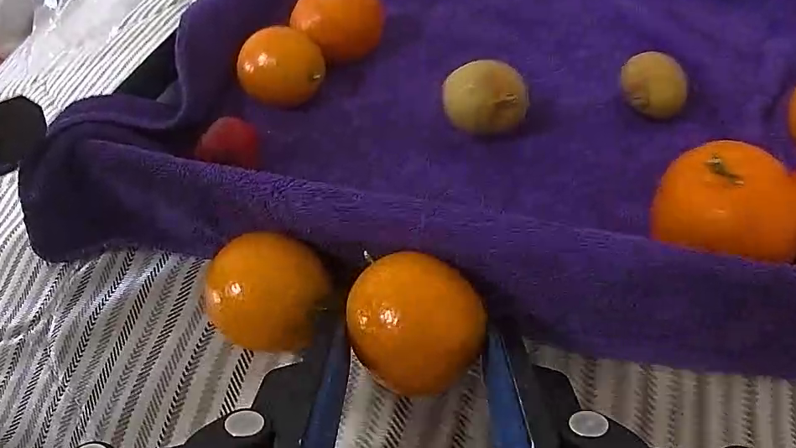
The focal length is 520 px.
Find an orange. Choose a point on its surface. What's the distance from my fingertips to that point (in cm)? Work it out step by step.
Where the fingertips would meet: pixel (419, 337), depth ~ 12.9 cm
Orange: pixel (413, 314), depth ~ 10.7 cm
Ahead = object depth - fingertip depth = 10.7 - 12.9 = -2.2 cm
Right of the fingertips ~ -0.2 cm
Down from the fingertips ~ -1.1 cm
Total distance = sqrt(ahead**2 + right**2 + down**2) = sqrt((-2.2)**2 + (-0.2)**2 + (-1.1)**2) = 2.5 cm
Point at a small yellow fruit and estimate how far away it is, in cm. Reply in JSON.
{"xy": [655, 86], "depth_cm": 16.6}
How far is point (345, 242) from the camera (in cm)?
12.9
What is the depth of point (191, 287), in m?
0.16
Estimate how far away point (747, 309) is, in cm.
10.0
